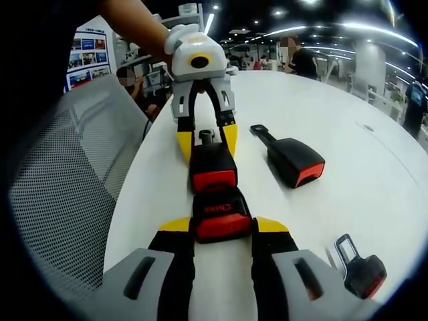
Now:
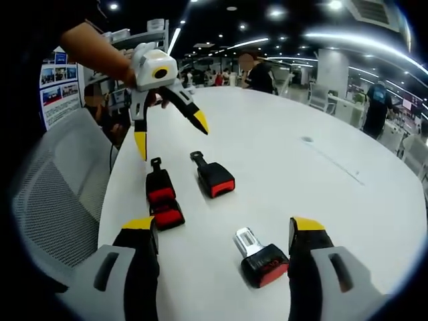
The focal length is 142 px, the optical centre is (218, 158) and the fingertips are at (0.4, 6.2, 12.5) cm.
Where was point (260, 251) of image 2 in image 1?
[364, 265]
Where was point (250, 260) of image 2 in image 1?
[351, 280]
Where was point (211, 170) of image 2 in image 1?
[290, 149]
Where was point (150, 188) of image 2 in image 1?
[197, 168]
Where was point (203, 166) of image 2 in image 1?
[276, 142]
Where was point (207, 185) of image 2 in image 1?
[290, 168]
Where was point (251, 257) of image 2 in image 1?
[353, 274]
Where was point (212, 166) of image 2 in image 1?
[288, 142]
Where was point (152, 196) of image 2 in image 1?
[199, 179]
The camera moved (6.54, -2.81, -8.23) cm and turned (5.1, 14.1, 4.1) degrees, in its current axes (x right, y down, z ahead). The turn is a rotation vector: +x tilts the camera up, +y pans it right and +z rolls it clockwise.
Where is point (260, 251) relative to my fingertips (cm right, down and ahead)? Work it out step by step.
Match in image 1: (364, 265)
Lens distortion: too large to triangulate
Estimated depth: about 14.1 cm
Right of the camera: about 5.1 cm
Down from the camera: about 11.3 cm
Offset = (right, down, depth) - fingertips = (5.1, 11.3, 14.1) - (0.4, 6.2, 12.5) = (4.7, 5.1, 1.6) cm
Between the fingers? no
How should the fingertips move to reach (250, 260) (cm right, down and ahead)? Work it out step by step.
Match in image 1: (351, 280)
Lens distortion: too large to triangulate
Estimated depth: about 13.1 cm
Right of the camera: about 3.7 cm
Down from the camera: about 11.9 cm
Offset = (right, down, depth) - fingertips = (3.7, 11.9, 13.1) - (0.4, 6.2, 12.5) = (3.3, 5.7, 0.6) cm
Between the fingers? no
